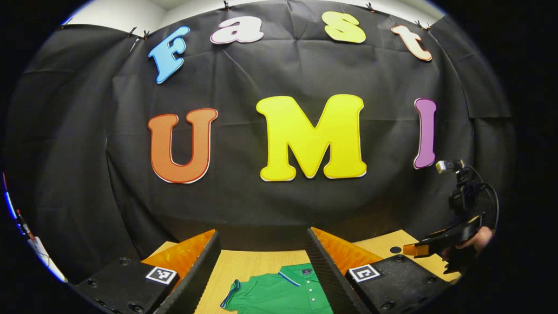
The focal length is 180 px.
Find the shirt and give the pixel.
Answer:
[289,309]

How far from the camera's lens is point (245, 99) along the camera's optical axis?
1.656 ft

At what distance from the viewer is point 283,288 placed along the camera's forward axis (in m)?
0.379

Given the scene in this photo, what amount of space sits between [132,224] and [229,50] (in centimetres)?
92.1

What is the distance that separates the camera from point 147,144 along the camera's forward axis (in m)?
0.515

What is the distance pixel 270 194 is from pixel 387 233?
0.593 meters

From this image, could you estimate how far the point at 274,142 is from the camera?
505 millimetres

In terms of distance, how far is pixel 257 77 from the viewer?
0.502 meters

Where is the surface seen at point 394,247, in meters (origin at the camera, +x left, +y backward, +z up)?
(-0.491, -0.504, -0.417)

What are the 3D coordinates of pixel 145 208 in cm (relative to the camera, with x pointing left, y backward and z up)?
(53.5, -51.7, -23.9)

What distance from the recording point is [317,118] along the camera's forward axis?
50.4cm

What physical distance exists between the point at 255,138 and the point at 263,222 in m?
0.311

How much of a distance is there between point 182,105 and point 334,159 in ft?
1.789

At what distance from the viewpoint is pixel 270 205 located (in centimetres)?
52.5

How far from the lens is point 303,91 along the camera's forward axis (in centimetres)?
50.2
